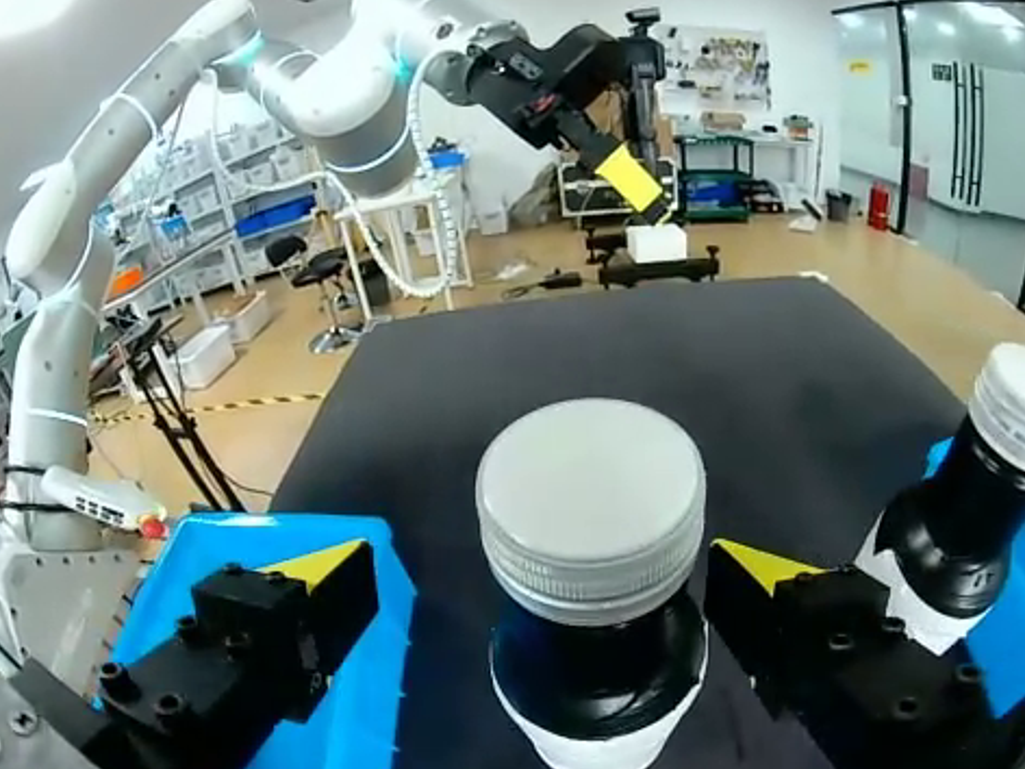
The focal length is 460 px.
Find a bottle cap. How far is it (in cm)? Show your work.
Location: (593, 483)
Opposite edges: (478, 512), (702, 512)
Size in the image = 702 - 478 = 224 px
Real size ~ 3.6 cm
Depth = focal length * real size / size in the image = 460 * 3.6 / 224 = 7.4 cm
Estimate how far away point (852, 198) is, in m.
3.41
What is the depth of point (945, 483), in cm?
10.5
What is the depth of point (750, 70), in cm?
329.5
